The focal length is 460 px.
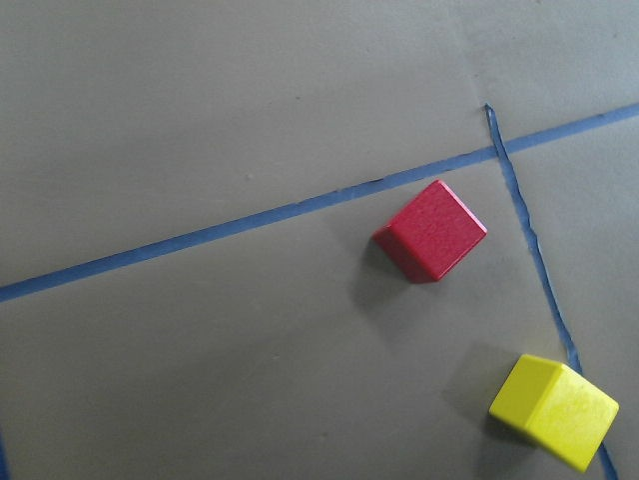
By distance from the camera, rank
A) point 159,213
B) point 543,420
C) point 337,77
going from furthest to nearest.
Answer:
1. point 337,77
2. point 159,213
3. point 543,420

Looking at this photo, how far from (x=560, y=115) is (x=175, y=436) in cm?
35.6

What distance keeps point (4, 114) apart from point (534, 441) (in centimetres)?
40.3

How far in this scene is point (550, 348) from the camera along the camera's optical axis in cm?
32.9

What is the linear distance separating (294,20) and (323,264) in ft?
0.590

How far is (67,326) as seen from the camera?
300 millimetres

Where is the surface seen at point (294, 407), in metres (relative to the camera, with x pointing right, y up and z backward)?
(-0.017, -0.109, -0.307)

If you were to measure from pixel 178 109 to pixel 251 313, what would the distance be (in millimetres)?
150

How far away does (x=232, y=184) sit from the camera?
321 millimetres

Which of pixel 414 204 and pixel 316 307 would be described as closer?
pixel 414 204

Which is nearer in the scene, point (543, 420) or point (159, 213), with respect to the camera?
point (543, 420)

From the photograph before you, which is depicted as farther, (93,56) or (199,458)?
(93,56)

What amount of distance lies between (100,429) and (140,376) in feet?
0.131

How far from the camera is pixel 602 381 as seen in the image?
1.079 ft

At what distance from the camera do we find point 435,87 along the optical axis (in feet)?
1.130

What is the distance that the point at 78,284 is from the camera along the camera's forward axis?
0.303 metres

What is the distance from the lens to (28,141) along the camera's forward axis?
12.24 inches

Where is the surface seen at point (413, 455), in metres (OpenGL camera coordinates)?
(0.063, -0.142, -0.311)

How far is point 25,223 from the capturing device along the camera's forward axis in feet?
1.000

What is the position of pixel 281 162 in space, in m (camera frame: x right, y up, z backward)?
(-0.027, 0.056, -0.326)

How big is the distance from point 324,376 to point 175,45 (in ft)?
0.831

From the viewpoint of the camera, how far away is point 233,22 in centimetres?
33.5

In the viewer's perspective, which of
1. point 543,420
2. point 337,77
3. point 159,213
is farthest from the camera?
point 337,77
